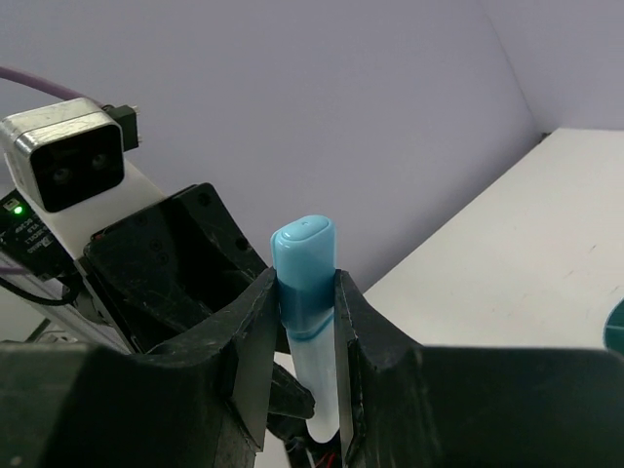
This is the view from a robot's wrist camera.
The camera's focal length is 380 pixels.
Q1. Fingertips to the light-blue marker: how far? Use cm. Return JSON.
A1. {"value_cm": 2.6}

